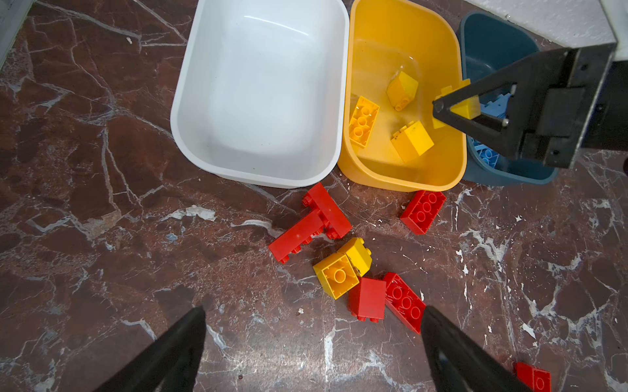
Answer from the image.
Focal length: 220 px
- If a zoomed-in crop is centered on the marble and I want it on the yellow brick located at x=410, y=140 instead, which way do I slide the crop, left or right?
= right
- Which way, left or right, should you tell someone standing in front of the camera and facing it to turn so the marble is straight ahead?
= right
